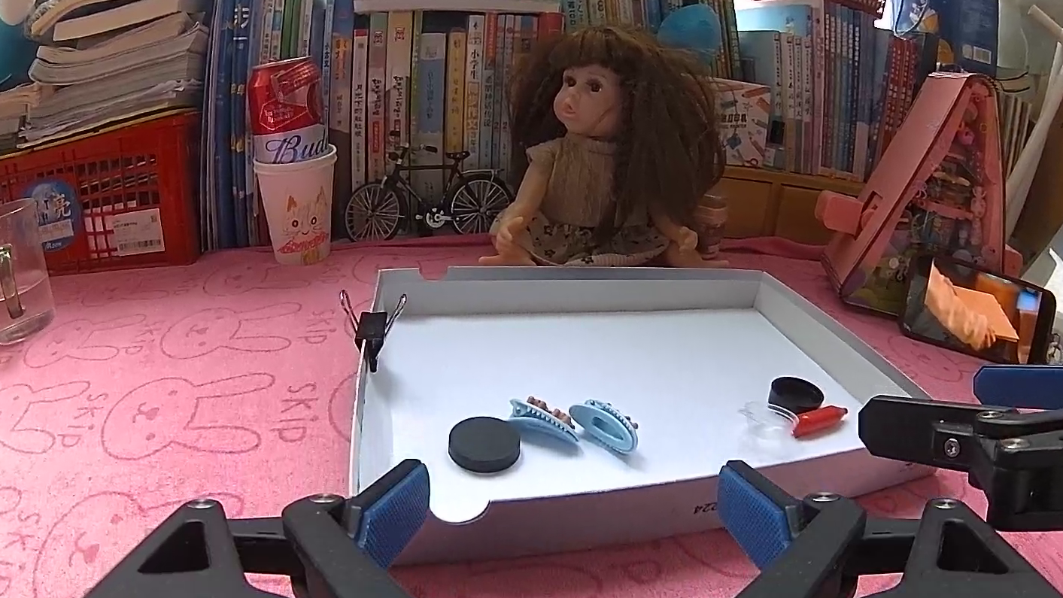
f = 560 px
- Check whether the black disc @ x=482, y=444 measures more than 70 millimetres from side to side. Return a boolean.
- False
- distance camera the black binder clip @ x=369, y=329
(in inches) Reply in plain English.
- Along the camera's viewing axis, the black binder clip @ x=369, y=329 is 11.2 inches out.
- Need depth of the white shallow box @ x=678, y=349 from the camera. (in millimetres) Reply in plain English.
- The white shallow box @ x=678, y=349 sits 376 millimetres from the camera.
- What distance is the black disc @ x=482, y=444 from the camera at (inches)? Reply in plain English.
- From where the picture was taken, the black disc @ x=482, y=444 is about 9.9 inches away.
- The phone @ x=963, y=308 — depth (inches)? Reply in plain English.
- In camera coordinates, the phone @ x=963, y=308 has a depth of 16.7 inches.
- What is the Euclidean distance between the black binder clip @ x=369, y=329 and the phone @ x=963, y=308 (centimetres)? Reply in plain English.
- Measured point to point, the black binder clip @ x=369, y=329 and the phone @ x=963, y=308 are 48.3 centimetres apart.
